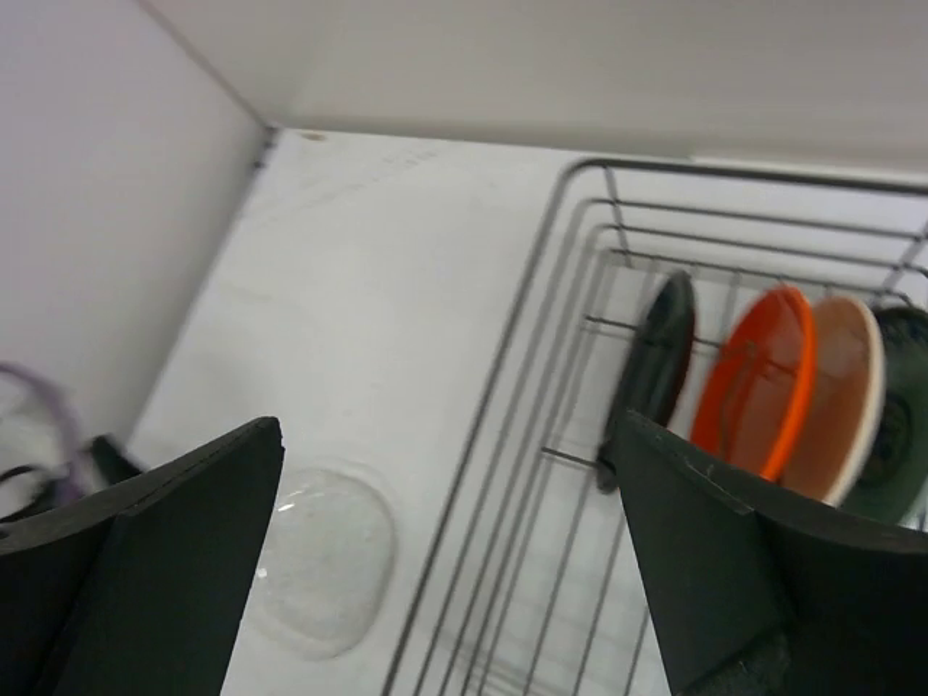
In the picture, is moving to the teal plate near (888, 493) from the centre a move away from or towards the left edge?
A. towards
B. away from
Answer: B
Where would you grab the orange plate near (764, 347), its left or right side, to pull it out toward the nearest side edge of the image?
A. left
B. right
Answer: B
